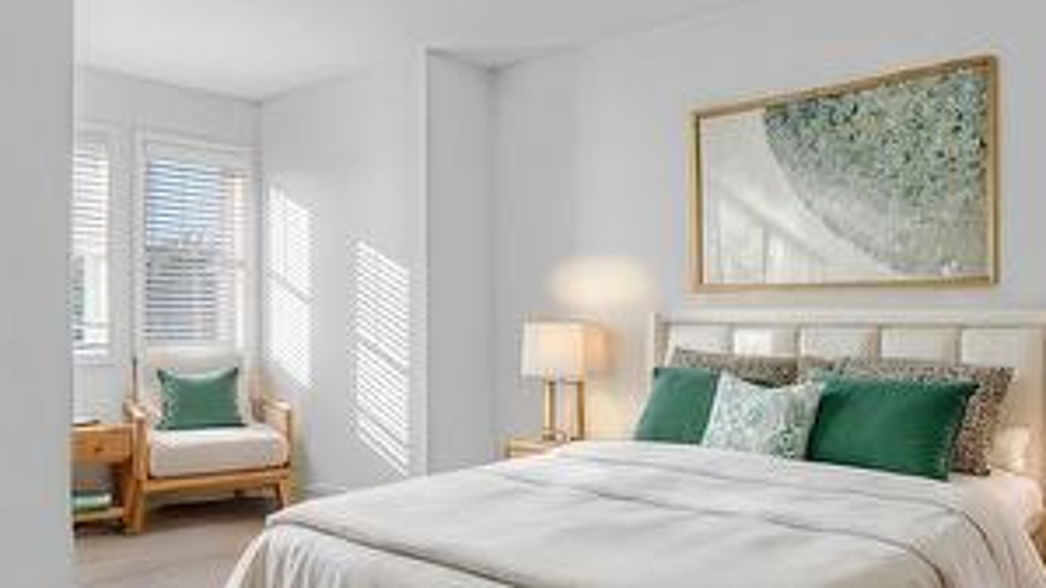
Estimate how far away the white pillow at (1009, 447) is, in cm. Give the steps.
Opposite edges: (1013, 425), (1014, 473)
True span ≈ 16.6 cm
Span in pixels = √((1014 - 1013)² + (473 - 425)²) = 48 px
Focal length ≈ 860 px
Depth = focal length × true span / span in pixels = 860 × 16.6 / 48 = 297.4 cm
